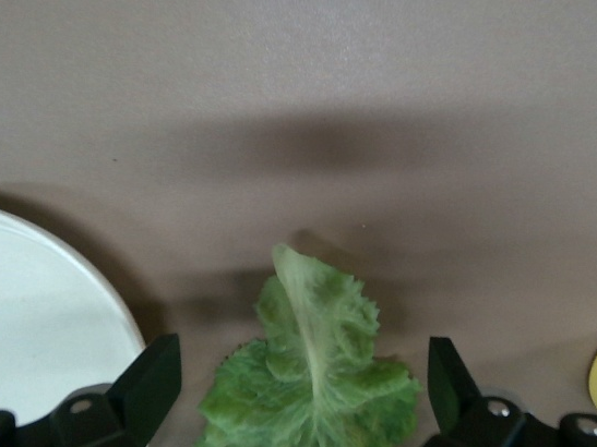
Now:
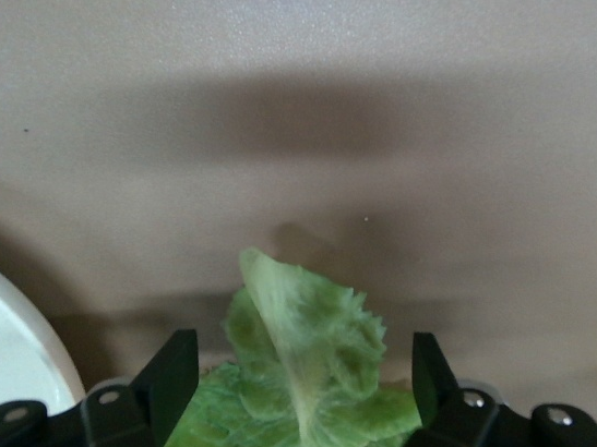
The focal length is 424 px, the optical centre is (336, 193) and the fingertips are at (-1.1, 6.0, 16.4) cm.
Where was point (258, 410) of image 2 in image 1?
[280, 373]
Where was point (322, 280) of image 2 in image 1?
[331, 269]
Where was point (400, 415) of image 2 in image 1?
[390, 379]
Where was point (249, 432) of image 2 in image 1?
[272, 395]
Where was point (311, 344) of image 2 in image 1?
[322, 318]
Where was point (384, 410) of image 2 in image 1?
[379, 376]
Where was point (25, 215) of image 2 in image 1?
[109, 222]
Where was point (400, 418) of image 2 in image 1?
[390, 380]
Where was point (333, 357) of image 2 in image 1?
[339, 330]
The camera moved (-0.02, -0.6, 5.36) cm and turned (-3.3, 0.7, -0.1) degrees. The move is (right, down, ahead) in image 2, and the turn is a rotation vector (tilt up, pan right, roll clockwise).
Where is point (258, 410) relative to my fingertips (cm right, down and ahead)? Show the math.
Match in image 1: (280, 373)
Lens distortion: small
Without the rotation = (280, 373) rotated by (3.3, -0.7, 0.1) degrees = (276, 345)
Parallax in y = 345 − 410 = -65 px
Pixels from centre = 345 − 193 = 152 px
Depth = (focal length × move down − pixels from centre × move ahead) ÷ parallax = (424 × (-0.6) − 152 × 5.36) ÷ (-65) = (-254.4 − 814.72) ÷ (-65) = -1069.12 ÷ (-65) = 16.4 cm
Right of the camera = (x − centre x) × depth ÷ focal length = (258 − 336) × 16.4 ÷ 424 = -3.0 cm
Down from the camera = (y − centre y) × depth ÷ focal length = (410 − 193) × 16.4 ÷ 424 = 8.4 cm
From the fingertips = (right, down, depth) − fingertips = (-3.0, 8.4, 16.4) − (-1.1, 6.0, 16.4) = (-1.9, 2.4, 0.0) cm
Would closing now pinch that exact spot? no
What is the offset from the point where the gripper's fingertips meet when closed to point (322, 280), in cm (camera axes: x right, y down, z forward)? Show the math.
Match in image 1: (331, 269)
Lens distortion: small
Without the rotation = (331, 269) rotated by (3.3, -0.7, 0.1) degrees = (326, 244)
Parallax in y = 244 − 280 = -36 px
Pixels from centre = 244 − 193 = 51 px
Depth = (focal length × move down − pixels from centre × move ahead) ÷ parallax = (424 × (-0.6) − 51 × 5.36) ÷ (-36) = (-254.4 − 273.36) ÷ (-36) = -527.76 ÷ (-36) = 14.7 cm
Right of the camera = (x − centre x) × depth ÷ focal length = (322 − 336) × 14.7 ÷ 424 = -0.5 cm
Down from the camera = (y − centre y) × depth ÷ focal length = (280 − 193) × 14.7 ÷ 424 = 3.0 cm
From the fingertips = (right, down, depth) − fingertips = (-0.5, 3.0, 14.7) − (-1.1, 6.0, 16.4) = (0.6, -3.0, -1.7) cm
Would closing now pinch that exact spot? no
